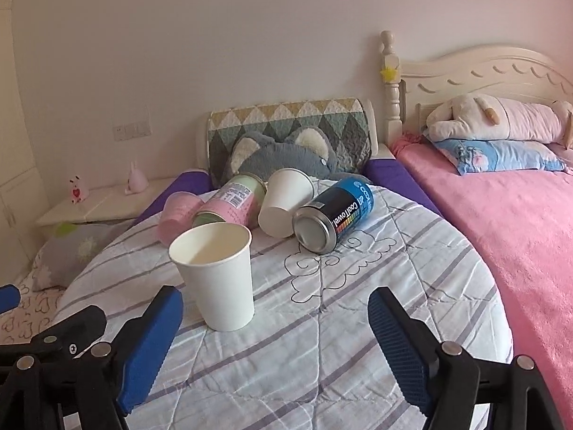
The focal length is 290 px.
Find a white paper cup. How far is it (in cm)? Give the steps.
Position in the image: (226, 242)
Opposite edges: (209, 224), (213, 329)
Size in the image = √((213 - 209)² + (329 - 224)²) = 105 px
Physical size ≈ 10.0 cm
Distance = focal length · physical size / size in the image = 290 · 10.0 / 105 = 27.6 cm
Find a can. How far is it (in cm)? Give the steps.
Position in the image: (332, 214)
Opposite edges: (317, 196), (350, 231)
Size in the image = √((350 - 317)² + (231 - 196)²) = 48 px
Physical size ≈ 5.8 cm
Distance = focal length · physical size / size in the image = 290 · 5.8 / 48 = 35.0 cm
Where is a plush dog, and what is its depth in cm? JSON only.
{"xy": [476, 114], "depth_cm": 90.4}
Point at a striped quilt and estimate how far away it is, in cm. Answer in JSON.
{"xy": [288, 408], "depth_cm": 17.9}
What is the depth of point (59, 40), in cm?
111.4
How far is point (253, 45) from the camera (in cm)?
113.4
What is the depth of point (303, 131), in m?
1.039
